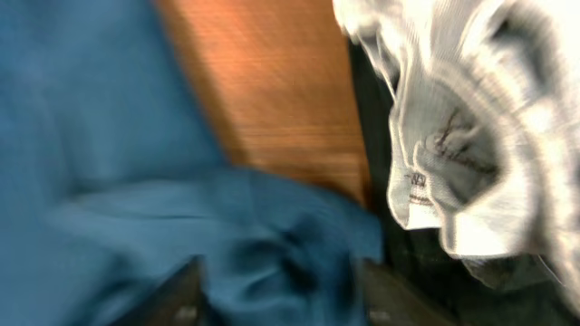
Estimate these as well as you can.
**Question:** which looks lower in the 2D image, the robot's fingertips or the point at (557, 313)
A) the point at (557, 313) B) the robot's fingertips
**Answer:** A)

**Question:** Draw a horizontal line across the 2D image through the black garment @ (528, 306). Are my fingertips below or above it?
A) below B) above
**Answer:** B)

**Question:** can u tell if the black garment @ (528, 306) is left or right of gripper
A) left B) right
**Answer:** B)

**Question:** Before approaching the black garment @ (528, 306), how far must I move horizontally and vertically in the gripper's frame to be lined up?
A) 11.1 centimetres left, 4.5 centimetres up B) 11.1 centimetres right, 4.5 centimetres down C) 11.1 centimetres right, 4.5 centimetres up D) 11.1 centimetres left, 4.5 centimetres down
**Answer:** B)

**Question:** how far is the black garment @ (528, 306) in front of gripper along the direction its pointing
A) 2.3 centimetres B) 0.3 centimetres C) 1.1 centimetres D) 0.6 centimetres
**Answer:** A)

